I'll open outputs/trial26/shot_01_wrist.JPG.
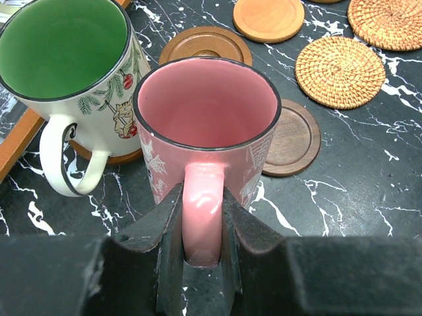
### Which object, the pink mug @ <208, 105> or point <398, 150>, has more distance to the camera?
point <398, 150>

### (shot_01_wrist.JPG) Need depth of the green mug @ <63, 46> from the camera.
approximately 9.2 in

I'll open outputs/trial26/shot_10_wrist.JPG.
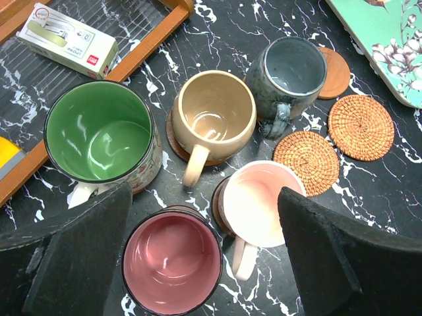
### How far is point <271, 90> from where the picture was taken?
approximately 11.9 in

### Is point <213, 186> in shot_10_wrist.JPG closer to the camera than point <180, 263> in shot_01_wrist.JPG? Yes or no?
no

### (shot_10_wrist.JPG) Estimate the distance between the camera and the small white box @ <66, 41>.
approximately 13.4 in

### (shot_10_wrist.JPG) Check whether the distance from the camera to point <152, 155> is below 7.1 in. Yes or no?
no

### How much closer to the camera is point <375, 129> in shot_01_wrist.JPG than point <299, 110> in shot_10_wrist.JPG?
2.0 in

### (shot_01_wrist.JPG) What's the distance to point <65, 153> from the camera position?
approximately 11.3 in

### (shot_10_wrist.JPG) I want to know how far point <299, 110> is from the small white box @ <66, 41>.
approximately 12.5 in

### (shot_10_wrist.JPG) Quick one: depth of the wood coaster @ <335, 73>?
approximately 16.1 in

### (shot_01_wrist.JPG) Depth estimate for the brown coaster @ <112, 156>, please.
approximately 10.3 in

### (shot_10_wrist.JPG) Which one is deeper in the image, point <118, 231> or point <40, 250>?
point <118, 231>

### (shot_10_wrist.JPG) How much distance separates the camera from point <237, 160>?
approximately 14.6 in

